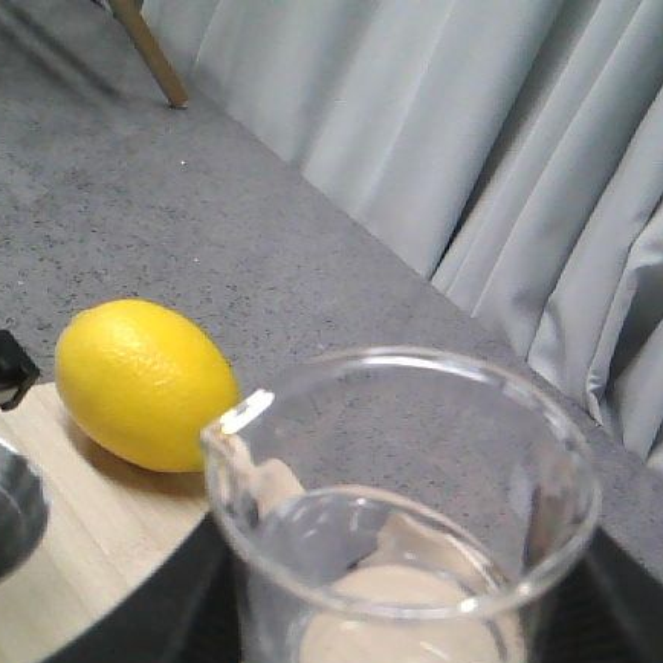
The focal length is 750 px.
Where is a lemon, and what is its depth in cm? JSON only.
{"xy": [142, 381], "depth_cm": 29.9}
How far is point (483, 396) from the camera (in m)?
0.11
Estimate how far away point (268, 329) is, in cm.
50.8
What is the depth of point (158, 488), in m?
0.33
